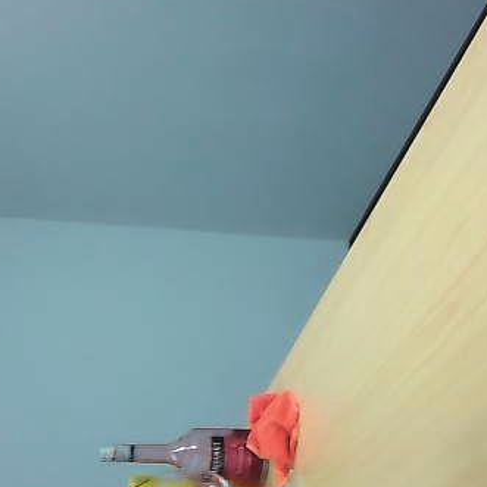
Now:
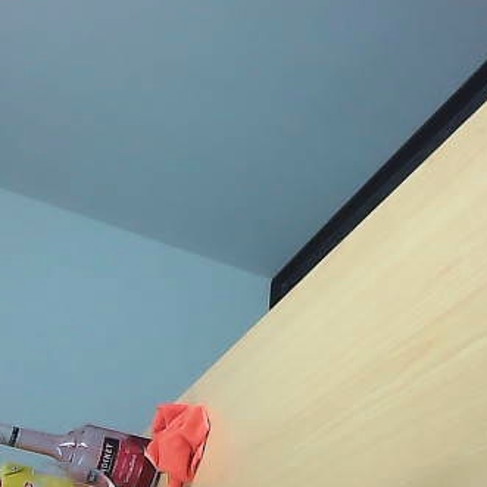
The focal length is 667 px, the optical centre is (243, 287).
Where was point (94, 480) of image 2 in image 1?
[208, 478]
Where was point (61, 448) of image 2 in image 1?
[175, 454]
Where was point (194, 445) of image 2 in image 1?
[288, 428]
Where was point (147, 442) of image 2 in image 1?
[248, 433]
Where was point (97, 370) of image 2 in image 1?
[203, 368]
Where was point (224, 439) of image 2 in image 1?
[312, 418]
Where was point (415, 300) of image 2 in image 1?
[438, 264]
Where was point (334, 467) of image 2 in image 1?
[402, 430]
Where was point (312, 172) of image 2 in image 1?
[361, 130]
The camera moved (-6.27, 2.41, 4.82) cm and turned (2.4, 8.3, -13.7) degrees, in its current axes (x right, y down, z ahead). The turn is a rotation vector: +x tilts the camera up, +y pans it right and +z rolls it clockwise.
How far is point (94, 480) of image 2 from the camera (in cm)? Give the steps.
Match in image 1: (208, 478)
Lens distortion: small
Corrected for the turn = (208, 478) rotated by (-2.4, -8.3, 13.7) degrees = (60, 487)
Disparity in x = 60 - 94 = -34 px
Pixels from centre = 60 - 243 = -183 px
Depth = (focal length * move right - pixels from centre * move ahead) / disparity = (667 * (-6.27) - (-183) * 4.82) / (-34) = (-4182.09 - (-882.06)) / (-34) = -3300.03 / (-34) = 97.1 cm
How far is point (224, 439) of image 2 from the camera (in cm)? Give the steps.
Match in image 1: (312, 418)
Lens distortion: small
Corrected for the turn = (312, 418) rotated by (-2.4, -8.3, 13.7) degrees = (180, 448)
Disparity in x = 180 - 224 = -44 px
Pixels from centre = 180 - 243 = -63 px
Depth = (focal length * move right - pixels from centre * move ahead) / disparity = (667 * (-6.27) - (-63) * 4.82) / (-44) = (-4182.09 - (-303.66)) / (-44) = -3878.43 / (-44) = 88.1 cm
